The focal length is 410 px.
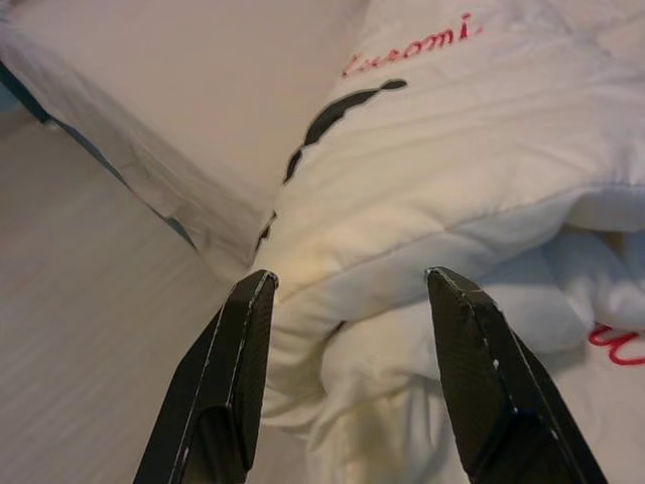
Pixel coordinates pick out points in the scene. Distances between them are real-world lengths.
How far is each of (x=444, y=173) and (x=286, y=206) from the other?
0.09 meters

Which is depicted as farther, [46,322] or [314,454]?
[46,322]

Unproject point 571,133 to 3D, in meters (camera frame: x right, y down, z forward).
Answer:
(0.104, -0.047, 0.175)

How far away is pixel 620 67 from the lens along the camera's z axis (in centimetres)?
25.4

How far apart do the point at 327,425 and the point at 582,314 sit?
0.13 meters

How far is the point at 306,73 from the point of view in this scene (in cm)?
51.3

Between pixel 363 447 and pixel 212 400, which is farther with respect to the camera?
pixel 363 447

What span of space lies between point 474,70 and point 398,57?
0.11m

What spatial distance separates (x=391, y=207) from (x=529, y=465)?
121mm

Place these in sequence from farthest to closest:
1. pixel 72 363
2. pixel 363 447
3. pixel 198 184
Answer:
pixel 72 363 > pixel 198 184 > pixel 363 447

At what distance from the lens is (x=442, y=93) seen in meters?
0.26

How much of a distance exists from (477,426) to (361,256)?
100mm

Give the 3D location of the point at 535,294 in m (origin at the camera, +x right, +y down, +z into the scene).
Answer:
(0.093, 0.022, 0.183)

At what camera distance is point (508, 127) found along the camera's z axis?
195 mm

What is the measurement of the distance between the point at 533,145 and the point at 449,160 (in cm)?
3.4

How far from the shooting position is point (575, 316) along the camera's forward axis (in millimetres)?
197

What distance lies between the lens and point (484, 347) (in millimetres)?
77

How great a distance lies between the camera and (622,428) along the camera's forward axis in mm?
212

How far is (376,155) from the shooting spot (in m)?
0.21

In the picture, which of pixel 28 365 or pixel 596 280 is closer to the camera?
pixel 596 280

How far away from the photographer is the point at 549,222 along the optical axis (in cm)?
15.7

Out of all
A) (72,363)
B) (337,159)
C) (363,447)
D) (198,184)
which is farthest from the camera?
(72,363)

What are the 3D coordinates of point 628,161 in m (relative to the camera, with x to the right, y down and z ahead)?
(0.116, -0.032, 0.159)
